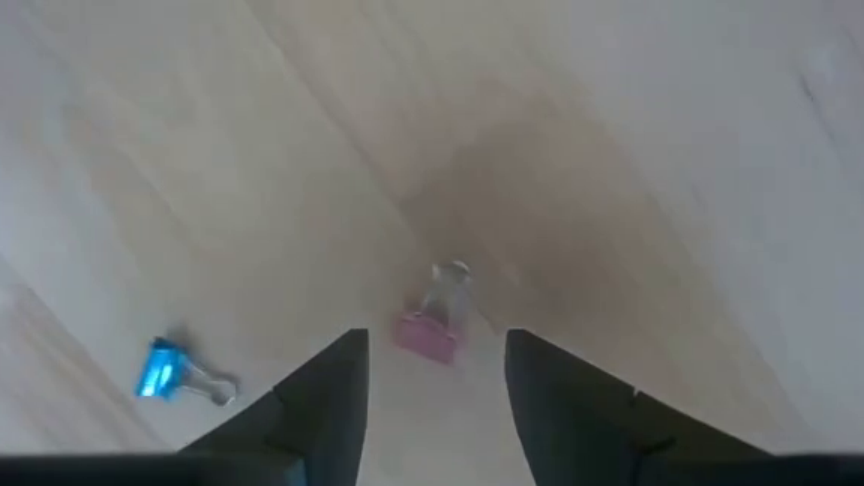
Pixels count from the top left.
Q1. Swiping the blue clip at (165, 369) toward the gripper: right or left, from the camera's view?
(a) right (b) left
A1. (a)

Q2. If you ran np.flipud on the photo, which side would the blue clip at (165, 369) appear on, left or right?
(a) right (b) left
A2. (b)

